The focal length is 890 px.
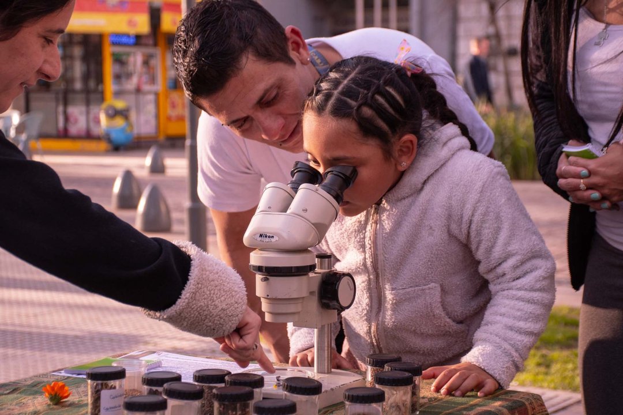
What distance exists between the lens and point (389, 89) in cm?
245

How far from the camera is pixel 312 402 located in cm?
190

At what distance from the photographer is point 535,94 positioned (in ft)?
9.33

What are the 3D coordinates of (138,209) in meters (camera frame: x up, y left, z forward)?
(-0.02, 1.93, 9.95)

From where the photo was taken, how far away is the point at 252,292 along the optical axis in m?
3.26

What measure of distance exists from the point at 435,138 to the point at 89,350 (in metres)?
3.60

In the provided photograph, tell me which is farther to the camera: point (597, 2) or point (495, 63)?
point (495, 63)

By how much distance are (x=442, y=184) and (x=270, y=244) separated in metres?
0.71

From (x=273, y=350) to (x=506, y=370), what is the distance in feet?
3.96

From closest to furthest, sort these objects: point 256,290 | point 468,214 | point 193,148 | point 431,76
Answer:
point 256,290, point 468,214, point 431,76, point 193,148

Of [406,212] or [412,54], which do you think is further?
[412,54]

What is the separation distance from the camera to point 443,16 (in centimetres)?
2241

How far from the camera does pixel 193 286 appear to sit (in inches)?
80.4

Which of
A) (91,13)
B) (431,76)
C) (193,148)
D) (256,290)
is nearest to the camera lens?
(256,290)

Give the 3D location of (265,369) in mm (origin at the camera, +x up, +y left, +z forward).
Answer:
(-412, 118, 2258)

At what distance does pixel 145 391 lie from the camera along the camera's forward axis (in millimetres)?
2014

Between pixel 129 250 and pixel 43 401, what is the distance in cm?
49

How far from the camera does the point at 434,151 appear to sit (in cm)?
252

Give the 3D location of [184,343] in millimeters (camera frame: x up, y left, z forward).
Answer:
(-876, 813, 5707)

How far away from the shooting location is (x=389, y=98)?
2.44 m

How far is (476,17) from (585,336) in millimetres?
20681

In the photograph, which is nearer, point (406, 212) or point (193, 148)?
point (406, 212)

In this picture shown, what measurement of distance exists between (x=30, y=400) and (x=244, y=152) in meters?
1.29
